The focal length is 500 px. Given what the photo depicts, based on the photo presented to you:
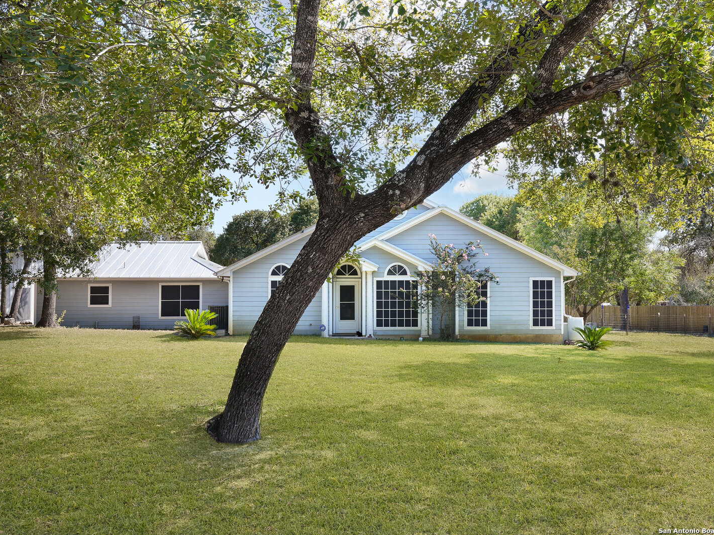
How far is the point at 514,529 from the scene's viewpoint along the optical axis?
3381 millimetres

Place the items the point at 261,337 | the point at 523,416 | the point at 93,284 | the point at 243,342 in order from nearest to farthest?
1. the point at 261,337
2. the point at 523,416
3. the point at 243,342
4. the point at 93,284

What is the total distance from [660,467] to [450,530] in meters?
2.42

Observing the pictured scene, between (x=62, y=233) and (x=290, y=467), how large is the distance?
11.9 meters

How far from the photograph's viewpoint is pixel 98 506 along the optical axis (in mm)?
3729

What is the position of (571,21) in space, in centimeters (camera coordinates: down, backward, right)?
(-243, -487, 212)

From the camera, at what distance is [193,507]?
371 centimetres

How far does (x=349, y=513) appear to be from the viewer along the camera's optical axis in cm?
364

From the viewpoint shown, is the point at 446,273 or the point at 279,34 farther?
the point at 446,273

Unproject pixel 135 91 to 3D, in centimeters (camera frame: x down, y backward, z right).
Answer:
(-141, -403, -177)

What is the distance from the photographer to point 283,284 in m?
5.12

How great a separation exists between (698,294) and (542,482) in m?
34.1

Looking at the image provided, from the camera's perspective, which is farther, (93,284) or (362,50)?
(93,284)

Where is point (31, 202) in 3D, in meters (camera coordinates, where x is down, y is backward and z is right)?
(-1.01, -7.78, -5.03)

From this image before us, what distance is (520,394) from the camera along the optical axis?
769cm

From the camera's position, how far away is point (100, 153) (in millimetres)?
6218

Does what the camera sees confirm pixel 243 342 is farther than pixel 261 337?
Yes

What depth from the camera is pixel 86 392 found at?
295 inches

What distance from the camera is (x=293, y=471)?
14.7 ft

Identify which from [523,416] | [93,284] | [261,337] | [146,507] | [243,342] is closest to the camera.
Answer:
[146,507]

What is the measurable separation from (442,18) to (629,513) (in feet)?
18.0

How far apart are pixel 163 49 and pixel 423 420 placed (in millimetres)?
4989

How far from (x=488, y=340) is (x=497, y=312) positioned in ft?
3.37
